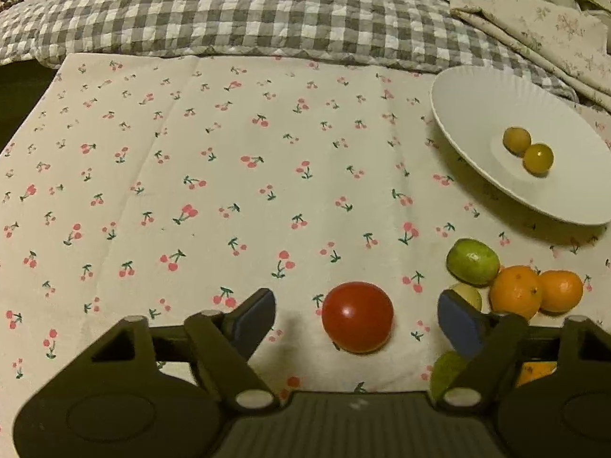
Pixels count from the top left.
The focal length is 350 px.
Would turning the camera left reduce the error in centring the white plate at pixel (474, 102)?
no
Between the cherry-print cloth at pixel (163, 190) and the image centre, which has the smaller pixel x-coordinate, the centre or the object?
the object
